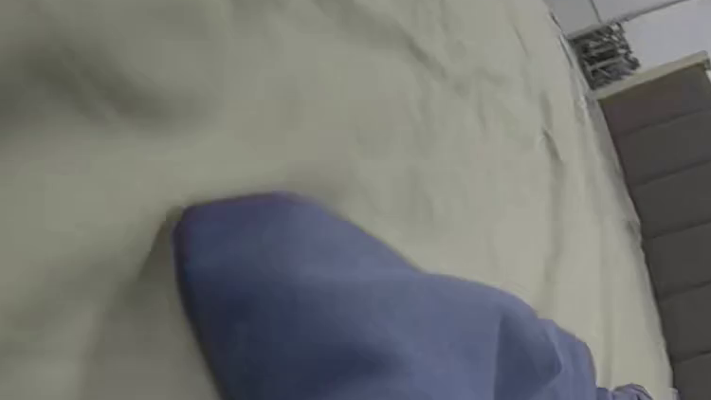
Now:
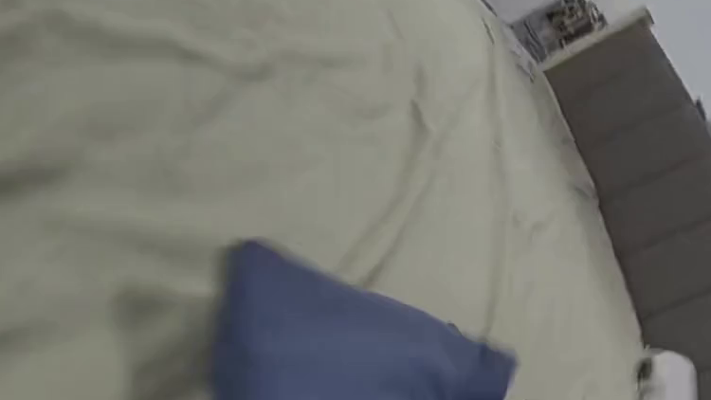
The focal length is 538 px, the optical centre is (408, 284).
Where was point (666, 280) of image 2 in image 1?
[699, 325]
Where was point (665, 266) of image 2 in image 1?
[699, 312]
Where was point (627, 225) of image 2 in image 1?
[666, 266]
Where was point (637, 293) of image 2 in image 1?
[669, 335]
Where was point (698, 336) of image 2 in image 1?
out of view
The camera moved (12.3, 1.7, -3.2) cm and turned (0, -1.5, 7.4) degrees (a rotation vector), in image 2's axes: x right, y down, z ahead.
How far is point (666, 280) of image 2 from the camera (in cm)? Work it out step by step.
In image 1: (699, 325)
Lens distortion: too large to triangulate
Depth: about 118.0 cm
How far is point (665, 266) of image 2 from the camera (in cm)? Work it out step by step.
In image 1: (699, 312)
Lens distortion: too large to triangulate
Depth: about 119.0 cm
